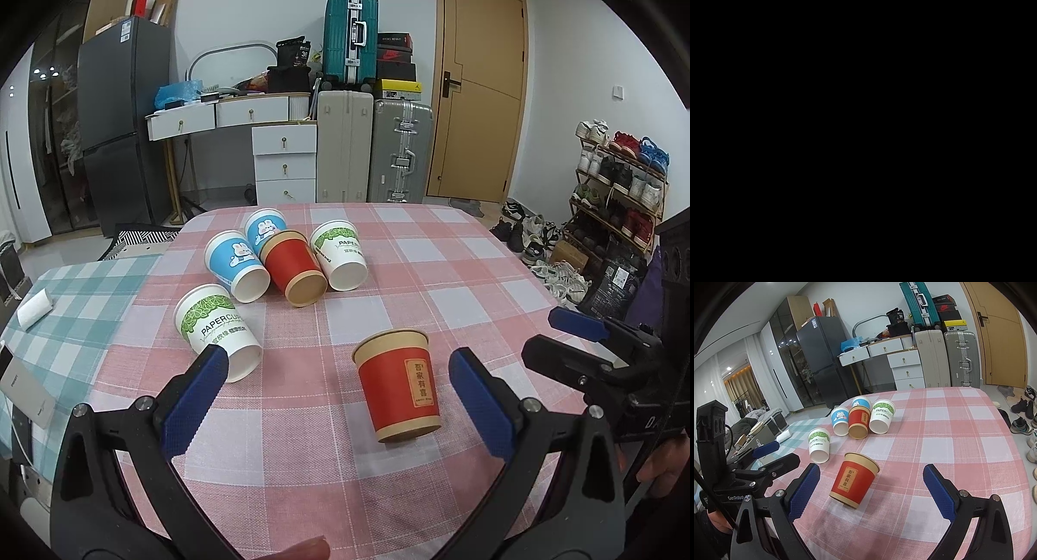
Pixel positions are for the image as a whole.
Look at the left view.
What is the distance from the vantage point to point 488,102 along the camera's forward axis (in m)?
2.018

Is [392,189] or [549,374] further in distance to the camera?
[392,189]

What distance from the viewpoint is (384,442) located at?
0.184 metres

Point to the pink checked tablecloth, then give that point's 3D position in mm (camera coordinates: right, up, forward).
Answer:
[432,267], at (155, 8, 422)

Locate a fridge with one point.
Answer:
(117, 125)

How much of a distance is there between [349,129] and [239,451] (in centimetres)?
157.8

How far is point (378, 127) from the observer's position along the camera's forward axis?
141.0 cm

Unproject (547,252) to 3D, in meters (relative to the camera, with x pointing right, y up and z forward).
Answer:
(1.486, 0.138, 1.455)

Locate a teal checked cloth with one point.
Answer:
[65,310]

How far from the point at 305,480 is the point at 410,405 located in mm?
108

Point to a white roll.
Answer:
[34, 308]

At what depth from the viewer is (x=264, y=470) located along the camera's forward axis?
17.1cm

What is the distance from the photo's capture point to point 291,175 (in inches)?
61.23

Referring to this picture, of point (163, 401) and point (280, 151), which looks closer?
point (163, 401)

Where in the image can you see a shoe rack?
(617,181)

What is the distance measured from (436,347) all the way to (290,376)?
6.52 inches

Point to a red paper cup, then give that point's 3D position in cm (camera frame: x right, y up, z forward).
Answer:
(399,386), at (4.7, -8.7, 18.6)

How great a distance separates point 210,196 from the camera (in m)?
2.104

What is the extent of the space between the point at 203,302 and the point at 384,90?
1.710 meters

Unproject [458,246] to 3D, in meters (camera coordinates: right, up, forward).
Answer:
(0.237, 0.051, 0.486)

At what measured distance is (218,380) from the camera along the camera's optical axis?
0.100 m

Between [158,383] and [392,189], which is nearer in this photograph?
[158,383]

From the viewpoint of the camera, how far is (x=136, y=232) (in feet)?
4.880
